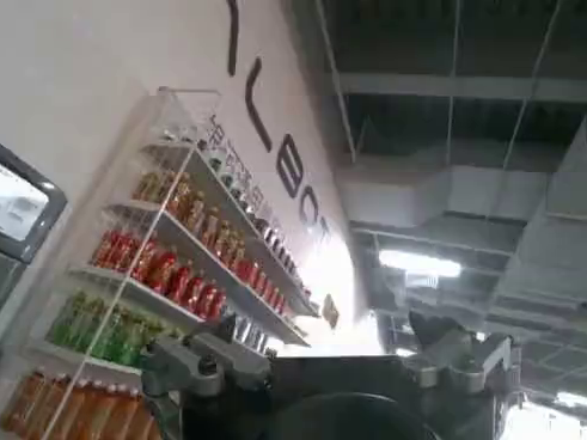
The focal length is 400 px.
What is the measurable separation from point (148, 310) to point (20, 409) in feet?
2.328

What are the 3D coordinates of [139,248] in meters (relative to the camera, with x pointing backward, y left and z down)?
(-1.833, 0.706, 0.129)

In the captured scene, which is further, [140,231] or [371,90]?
[371,90]

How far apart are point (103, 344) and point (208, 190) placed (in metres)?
0.999

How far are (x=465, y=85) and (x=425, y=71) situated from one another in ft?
1.414

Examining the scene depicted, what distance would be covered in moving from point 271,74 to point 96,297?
8.640 ft

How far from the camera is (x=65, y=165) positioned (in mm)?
1875

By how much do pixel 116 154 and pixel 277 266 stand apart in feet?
6.133

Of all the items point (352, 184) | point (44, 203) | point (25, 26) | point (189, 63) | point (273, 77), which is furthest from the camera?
point (352, 184)

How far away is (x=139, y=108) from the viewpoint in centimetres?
226.3

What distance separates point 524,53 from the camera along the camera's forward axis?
3.632 meters

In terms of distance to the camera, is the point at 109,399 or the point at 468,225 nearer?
the point at 109,399

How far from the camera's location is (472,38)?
3961 millimetres

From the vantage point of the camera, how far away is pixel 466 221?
6228 millimetres

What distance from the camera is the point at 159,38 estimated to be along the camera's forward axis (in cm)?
232.2

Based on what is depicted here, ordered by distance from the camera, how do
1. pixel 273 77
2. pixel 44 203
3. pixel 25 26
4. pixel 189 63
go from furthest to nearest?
pixel 273 77 > pixel 189 63 > pixel 25 26 > pixel 44 203

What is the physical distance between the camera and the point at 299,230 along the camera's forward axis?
204.35 inches

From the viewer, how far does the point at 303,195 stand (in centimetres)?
513.3

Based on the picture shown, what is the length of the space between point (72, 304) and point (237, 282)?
1156 mm

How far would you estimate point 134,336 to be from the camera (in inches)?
79.71

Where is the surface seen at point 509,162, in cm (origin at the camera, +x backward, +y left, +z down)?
(-467.3, -261.0, -69.7)

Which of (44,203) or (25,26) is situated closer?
(44,203)

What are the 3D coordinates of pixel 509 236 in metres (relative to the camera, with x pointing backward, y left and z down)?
(-5.857, -3.281, 0.245)
